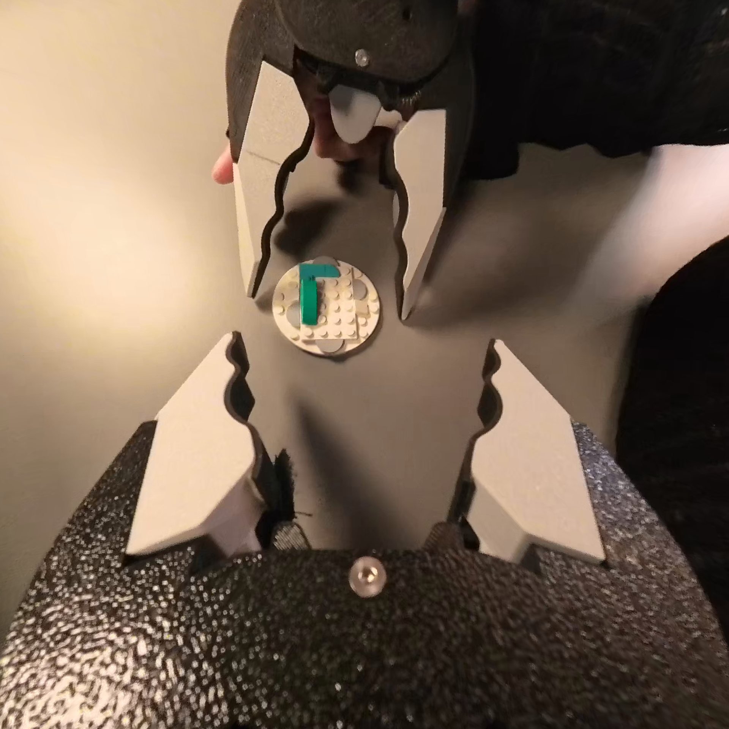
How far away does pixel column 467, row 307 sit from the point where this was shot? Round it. 20 cm
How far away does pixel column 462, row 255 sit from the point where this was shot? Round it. 22 cm
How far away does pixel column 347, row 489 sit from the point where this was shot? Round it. 16 cm
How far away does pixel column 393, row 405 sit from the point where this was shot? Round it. 18 cm
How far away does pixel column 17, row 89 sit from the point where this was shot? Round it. 20 cm
